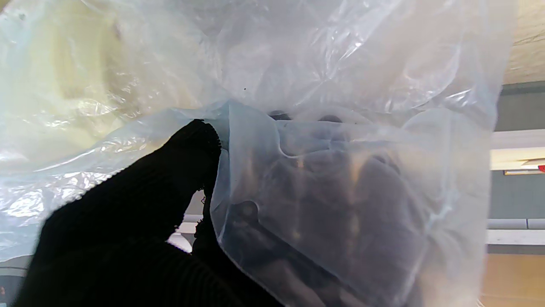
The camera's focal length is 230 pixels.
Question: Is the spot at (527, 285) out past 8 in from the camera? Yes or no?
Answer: yes

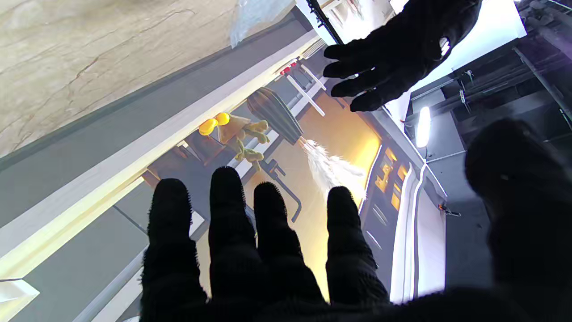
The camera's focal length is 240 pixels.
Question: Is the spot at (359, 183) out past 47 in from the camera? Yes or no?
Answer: no

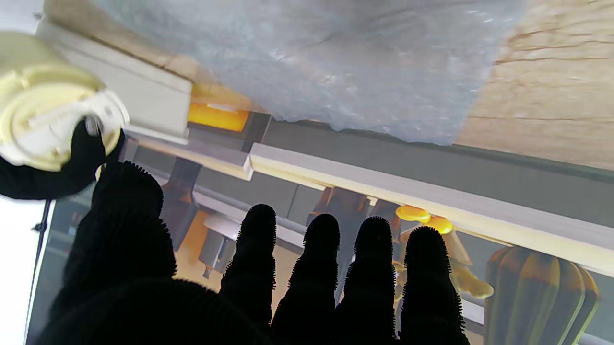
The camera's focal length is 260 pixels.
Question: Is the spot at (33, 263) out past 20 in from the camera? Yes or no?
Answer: yes

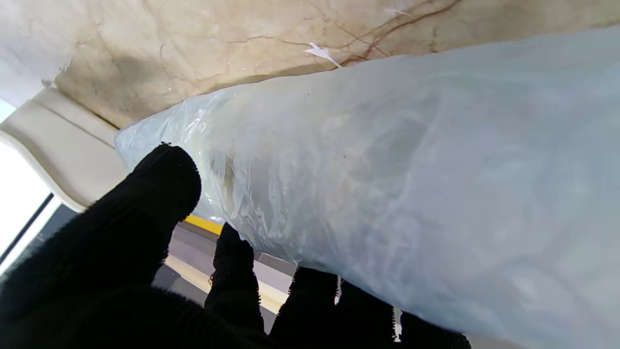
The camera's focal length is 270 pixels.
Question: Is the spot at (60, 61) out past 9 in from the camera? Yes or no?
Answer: yes

